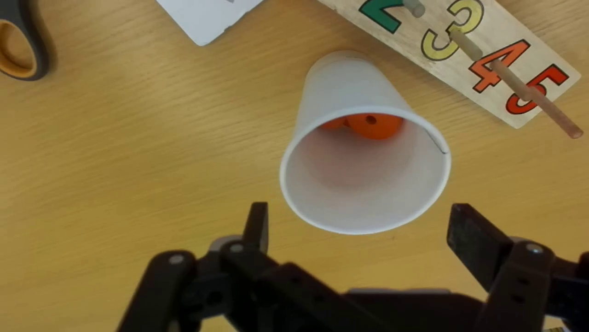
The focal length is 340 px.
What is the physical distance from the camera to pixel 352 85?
0.173 meters

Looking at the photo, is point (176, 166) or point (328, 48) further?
point (176, 166)

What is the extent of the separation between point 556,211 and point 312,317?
36.3 centimetres

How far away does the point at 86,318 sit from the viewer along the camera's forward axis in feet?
1.509

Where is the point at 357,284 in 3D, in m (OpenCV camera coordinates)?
(0.074, 0.140, 0.407)

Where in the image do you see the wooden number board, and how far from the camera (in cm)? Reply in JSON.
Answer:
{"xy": [453, 71], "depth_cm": 23.2}

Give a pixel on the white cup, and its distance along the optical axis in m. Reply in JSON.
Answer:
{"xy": [347, 90], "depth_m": 0.167}

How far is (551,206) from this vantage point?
13.10 inches

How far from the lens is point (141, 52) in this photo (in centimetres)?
24.2

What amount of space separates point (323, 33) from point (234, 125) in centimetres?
10.3

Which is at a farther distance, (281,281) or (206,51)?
(206,51)

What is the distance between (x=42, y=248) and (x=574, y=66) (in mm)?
529

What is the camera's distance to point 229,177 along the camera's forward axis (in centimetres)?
31.7

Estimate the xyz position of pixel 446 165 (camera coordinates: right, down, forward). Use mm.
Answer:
(74, -1, 165)

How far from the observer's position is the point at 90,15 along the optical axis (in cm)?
22.6

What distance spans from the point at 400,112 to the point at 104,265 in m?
0.389

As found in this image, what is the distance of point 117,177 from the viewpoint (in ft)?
1.043

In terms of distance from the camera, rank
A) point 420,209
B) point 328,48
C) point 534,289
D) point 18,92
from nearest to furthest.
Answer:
1. point 534,289
2. point 420,209
3. point 328,48
4. point 18,92

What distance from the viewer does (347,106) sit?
0.148 meters
